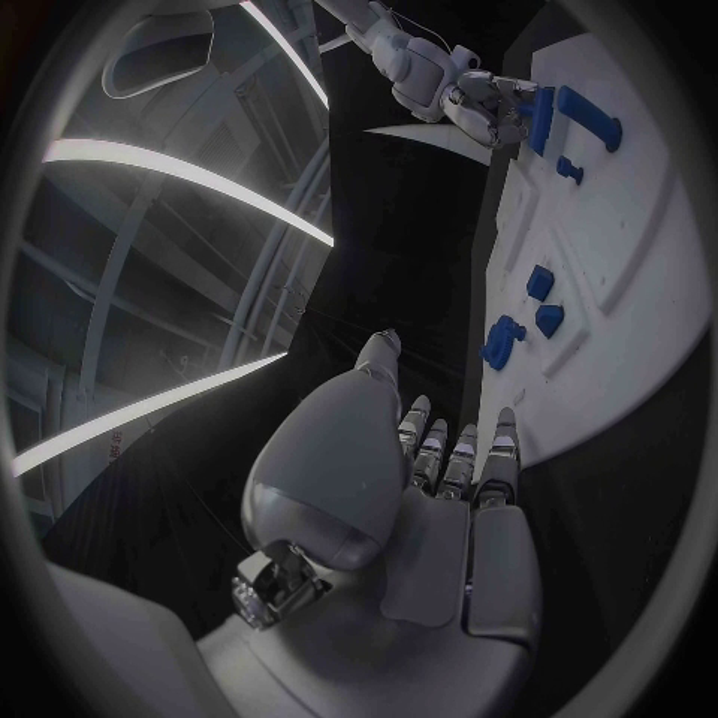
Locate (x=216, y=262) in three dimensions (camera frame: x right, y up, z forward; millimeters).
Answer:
(-1565, 841, 1765)

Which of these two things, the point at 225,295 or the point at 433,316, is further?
the point at 225,295

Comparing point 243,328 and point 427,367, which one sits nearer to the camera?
point 427,367

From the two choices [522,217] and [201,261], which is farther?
[201,261]

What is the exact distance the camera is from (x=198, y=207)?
1412 millimetres

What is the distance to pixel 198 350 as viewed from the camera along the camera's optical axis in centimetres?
179.4

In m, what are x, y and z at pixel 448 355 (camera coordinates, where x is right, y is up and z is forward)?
(0.494, 0.021, 1.092)

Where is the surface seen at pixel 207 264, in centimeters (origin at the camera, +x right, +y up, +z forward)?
(-161.9, 80.7, 168.1)

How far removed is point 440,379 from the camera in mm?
1045

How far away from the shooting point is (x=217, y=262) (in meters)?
1.779

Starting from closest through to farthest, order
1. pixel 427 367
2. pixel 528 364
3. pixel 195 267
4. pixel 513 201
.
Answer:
pixel 528 364 → pixel 513 201 → pixel 427 367 → pixel 195 267

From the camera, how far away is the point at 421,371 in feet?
3.597

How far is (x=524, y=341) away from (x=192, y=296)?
2439mm

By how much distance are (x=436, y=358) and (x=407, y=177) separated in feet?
2.915

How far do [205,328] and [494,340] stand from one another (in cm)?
246.4

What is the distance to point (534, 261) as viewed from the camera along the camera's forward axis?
129 millimetres

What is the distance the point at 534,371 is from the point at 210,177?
1.685 m

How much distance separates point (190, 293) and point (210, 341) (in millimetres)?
479

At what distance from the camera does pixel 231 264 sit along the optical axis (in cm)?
193.4

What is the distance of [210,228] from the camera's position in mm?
1601

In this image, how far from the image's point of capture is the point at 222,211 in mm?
1654

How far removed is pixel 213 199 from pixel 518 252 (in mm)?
2510

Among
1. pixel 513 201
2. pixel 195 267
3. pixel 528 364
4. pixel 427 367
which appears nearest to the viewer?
pixel 528 364
